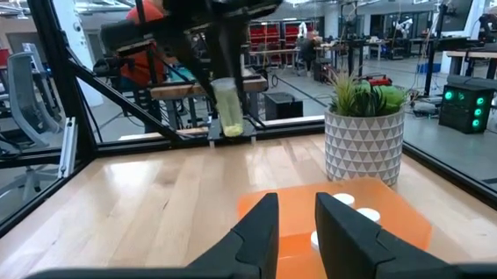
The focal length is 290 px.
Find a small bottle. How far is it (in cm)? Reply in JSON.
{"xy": [227, 105], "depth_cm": 31.1}
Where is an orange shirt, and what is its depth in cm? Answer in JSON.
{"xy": [138, 74], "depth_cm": 197.8}
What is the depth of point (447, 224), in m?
0.383
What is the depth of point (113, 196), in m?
0.520
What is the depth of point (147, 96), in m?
1.978
